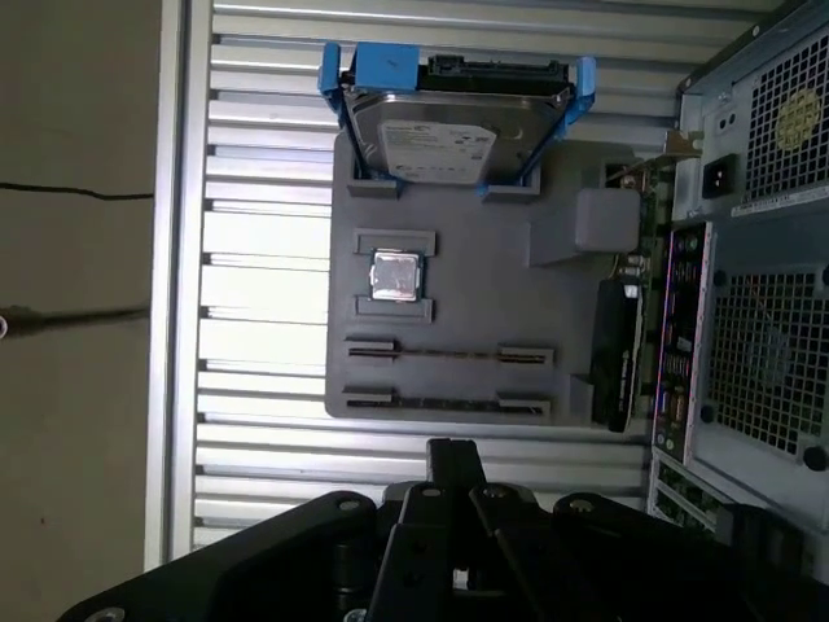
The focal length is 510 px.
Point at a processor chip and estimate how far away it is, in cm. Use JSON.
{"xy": [397, 275], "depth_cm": 35.7}
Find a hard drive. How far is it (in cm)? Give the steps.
Position in the image: (447, 130)
Opposite edges: (331, 108), (568, 125)
Size in pixels = sqrt((568 - 331)^2 + (125 - 108)^2) = 238 px
Physical size ≈ 11.1 cm
Depth = focal length * physical size / size in pixels = 510 * 11.1 / 238 = 23.8 cm
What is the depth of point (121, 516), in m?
1.21
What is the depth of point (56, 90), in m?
1.15
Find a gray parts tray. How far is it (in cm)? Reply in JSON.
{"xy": [454, 303], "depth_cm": 36.9}
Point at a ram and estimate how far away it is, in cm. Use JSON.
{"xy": [447, 353], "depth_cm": 36.9}
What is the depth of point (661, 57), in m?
0.37
